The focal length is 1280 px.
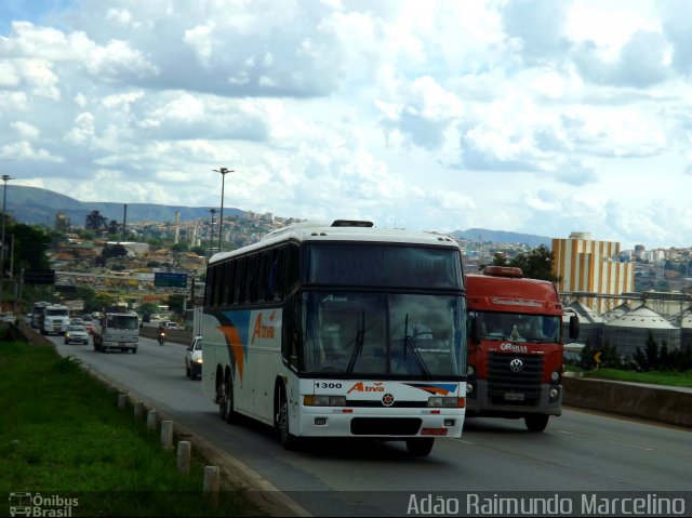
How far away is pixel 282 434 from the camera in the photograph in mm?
18922

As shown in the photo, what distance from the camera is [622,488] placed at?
1525cm

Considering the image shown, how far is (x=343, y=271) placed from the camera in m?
17.8

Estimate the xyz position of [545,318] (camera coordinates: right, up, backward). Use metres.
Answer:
(3.72, -1.11, -23.88)

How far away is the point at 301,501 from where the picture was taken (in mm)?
13203

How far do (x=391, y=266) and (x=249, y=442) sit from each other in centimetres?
422

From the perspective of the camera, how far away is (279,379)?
18953 mm

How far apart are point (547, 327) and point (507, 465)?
6565 millimetres

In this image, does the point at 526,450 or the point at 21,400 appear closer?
the point at 526,450

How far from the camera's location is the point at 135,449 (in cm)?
1617

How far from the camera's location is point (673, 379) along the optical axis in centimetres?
4697

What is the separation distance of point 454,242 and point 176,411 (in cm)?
1074

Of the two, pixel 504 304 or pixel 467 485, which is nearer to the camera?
pixel 467 485

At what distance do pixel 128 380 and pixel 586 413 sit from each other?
49.7 ft

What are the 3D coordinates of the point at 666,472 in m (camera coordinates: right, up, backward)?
(4.40, -2.93, -17.61)

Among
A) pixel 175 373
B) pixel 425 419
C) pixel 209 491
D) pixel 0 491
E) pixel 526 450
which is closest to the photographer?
pixel 209 491

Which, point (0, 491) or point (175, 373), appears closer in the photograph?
point (0, 491)

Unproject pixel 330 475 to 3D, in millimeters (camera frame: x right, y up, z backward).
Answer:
(-193, -2662, -15781)

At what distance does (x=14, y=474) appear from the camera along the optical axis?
49.1ft

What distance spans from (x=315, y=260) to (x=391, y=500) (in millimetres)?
5155

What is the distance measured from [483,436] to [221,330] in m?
5.58

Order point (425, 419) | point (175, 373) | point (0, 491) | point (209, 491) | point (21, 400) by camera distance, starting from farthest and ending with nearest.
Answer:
point (175, 373) > point (21, 400) > point (425, 419) > point (0, 491) > point (209, 491)

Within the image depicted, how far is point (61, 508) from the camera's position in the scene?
12125 mm
